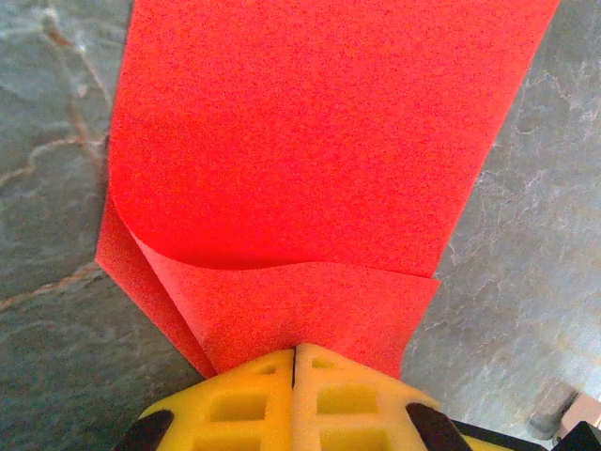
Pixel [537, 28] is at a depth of 0.108 metres.
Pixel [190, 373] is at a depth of 0.075 metres.
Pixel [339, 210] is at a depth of 0.084 metres.
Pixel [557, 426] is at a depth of 0.369 metres.
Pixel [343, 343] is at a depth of 0.100 metres.
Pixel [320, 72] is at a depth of 0.069 metres.
